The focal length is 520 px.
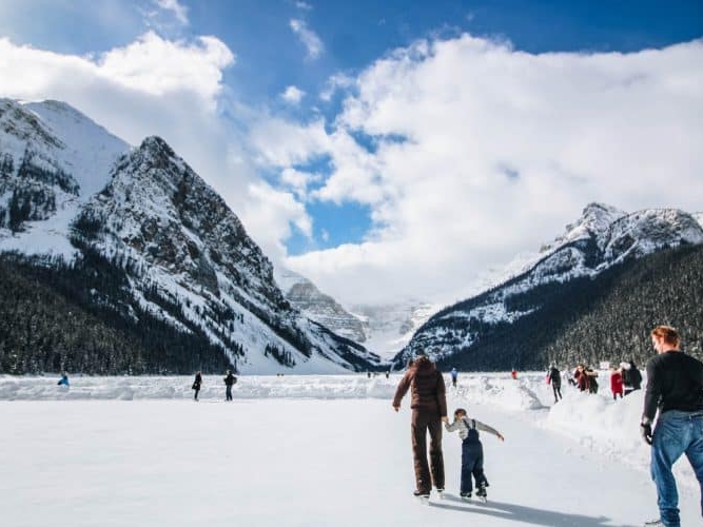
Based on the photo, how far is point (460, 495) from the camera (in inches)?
310

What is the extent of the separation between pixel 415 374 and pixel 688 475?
5160mm

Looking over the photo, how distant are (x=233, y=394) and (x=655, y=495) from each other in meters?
36.1

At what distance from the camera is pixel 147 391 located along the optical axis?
38604 mm

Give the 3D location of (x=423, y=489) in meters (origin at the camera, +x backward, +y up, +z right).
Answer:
(-7.49, -3.25, 1.03)

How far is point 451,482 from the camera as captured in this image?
9091 millimetres

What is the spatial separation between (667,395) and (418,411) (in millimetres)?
3571

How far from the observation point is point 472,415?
2225 cm

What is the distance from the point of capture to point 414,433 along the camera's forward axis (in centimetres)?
801

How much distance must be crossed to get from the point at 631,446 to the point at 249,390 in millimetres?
33700

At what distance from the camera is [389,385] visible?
44282 millimetres

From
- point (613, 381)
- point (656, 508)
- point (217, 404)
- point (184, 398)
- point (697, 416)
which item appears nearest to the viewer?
point (697, 416)

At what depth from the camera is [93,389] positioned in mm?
38194

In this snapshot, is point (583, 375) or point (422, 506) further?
point (583, 375)

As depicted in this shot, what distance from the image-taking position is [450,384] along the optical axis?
187 ft

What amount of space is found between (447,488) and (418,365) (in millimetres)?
2156

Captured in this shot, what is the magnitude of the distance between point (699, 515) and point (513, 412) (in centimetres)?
1754

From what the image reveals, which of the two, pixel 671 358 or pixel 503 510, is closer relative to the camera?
pixel 671 358

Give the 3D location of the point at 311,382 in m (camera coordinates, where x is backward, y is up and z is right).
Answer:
(-78.41, -17.76, -5.95)

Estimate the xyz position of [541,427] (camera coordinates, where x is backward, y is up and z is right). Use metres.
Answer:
(-17.49, -5.55, 6.41)

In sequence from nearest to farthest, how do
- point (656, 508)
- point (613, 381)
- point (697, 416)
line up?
point (697, 416)
point (656, 508)
point (613, 381)

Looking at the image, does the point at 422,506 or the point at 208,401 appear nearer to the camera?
the point at 422,506

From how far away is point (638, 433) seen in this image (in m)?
11.6
